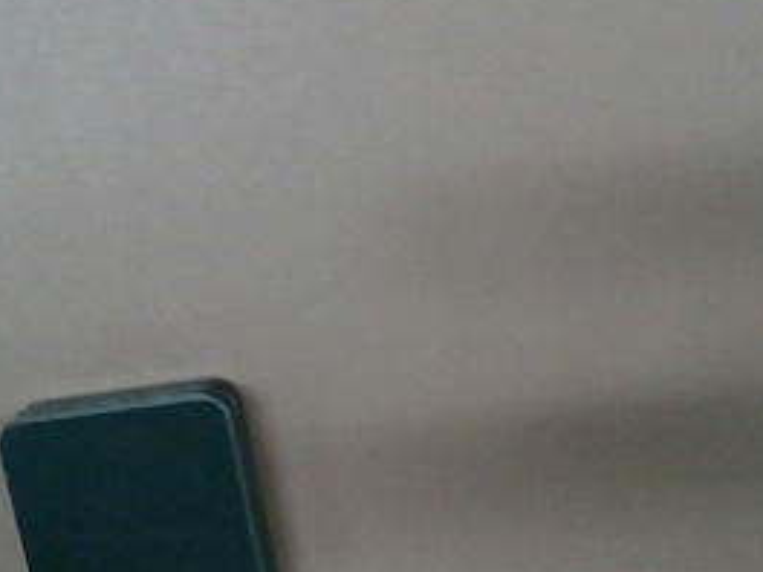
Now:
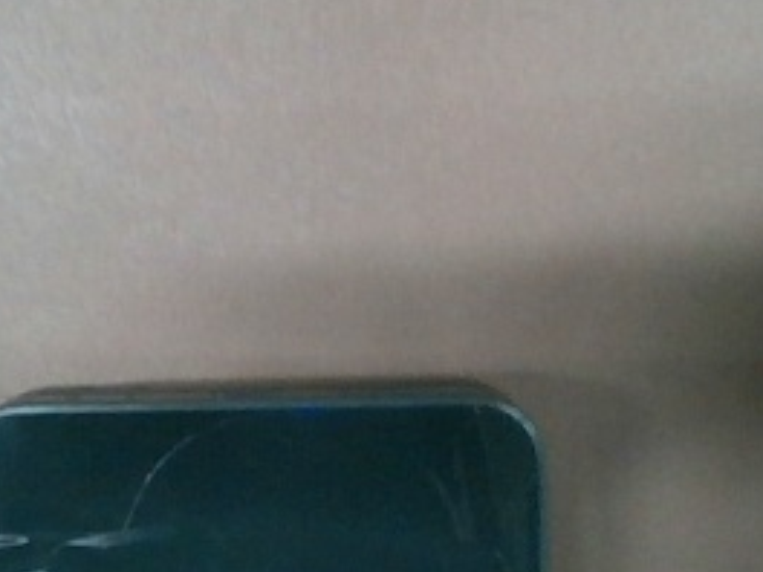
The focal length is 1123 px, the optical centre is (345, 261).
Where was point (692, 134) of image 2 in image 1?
out of view
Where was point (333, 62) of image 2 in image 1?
out of view
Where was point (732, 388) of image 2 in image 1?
out of view
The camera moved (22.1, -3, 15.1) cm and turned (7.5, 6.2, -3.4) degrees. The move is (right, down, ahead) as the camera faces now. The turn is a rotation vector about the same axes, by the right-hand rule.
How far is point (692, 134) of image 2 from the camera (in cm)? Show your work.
Match in image 1: out of view, so can't triangulate
Depth: about 15.7 cm
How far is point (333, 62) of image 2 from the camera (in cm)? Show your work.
Match in image 1: out of view, so can't triangulate
Depth: about 15.7 cm
